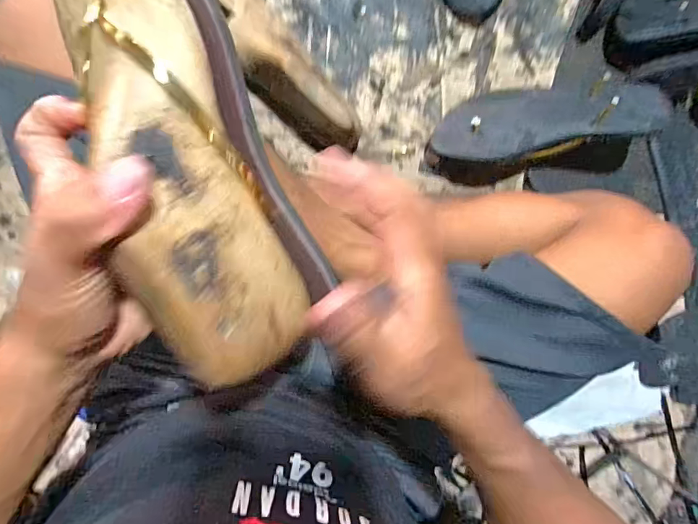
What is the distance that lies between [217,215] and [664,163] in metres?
0.591

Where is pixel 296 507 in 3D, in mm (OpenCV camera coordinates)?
(-27, 128, 238)

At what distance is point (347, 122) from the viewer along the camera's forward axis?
0.485 meters

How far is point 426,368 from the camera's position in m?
0.241

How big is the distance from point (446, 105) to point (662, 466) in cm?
59.4

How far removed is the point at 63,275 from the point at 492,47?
54.3 cm

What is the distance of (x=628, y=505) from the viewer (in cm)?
65.2

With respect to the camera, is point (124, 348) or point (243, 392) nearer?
point (124, 348)

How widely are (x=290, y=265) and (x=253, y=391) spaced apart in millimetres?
154

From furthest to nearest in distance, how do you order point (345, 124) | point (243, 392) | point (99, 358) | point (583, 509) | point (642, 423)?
point (642, 423)
point (345, 124)
point (243, 392)
point (583, 509)
point (99, 358)

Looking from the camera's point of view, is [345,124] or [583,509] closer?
[583,509]

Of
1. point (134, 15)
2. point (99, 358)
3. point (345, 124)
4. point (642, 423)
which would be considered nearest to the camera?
point (134, 15)

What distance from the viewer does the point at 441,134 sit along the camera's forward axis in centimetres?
54.6

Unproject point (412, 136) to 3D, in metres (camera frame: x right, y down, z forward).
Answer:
(0.080, -0.159, 0.564)

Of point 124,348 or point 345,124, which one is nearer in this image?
point 124,348

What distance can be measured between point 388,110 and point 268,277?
386 millimetres

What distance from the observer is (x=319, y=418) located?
0.379m

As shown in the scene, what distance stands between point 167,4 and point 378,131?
36.8 centimetres

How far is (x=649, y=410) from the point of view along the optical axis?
0.626 m

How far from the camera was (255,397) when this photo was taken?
0.361 metres

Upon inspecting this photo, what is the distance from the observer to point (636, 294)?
39.2 cm

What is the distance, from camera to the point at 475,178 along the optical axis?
0.569m

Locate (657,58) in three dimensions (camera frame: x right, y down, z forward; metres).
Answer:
(0.353, -0.232, 0.506)
